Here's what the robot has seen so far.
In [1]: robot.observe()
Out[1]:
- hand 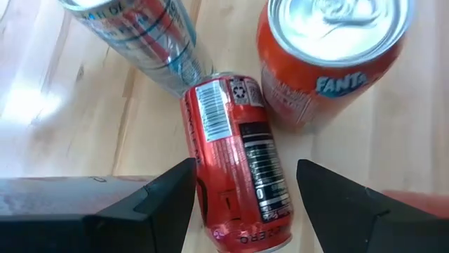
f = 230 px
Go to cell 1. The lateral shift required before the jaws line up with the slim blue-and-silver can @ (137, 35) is 6 centimetres to the left.
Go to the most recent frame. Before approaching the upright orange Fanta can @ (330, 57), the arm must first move 3 centimetres to the right and 5 centimetres up.
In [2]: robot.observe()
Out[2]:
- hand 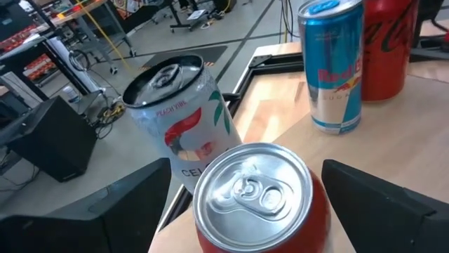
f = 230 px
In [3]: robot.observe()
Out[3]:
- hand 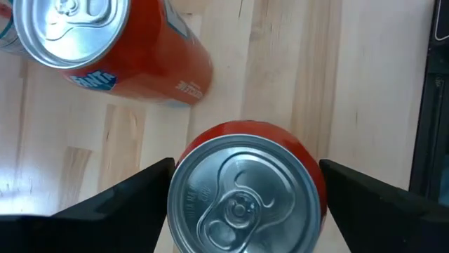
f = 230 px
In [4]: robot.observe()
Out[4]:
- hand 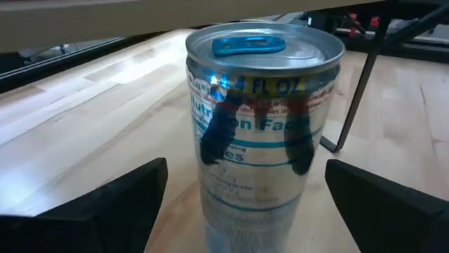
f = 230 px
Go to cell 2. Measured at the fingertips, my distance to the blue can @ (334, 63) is 14 centimetres.
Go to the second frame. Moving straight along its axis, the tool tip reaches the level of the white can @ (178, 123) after 2 centimetres.
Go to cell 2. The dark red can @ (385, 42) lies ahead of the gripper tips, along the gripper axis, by 13 centimetres.
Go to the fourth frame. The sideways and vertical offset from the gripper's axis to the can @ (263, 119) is 0 centimetres to the right and 4 centimetres up.
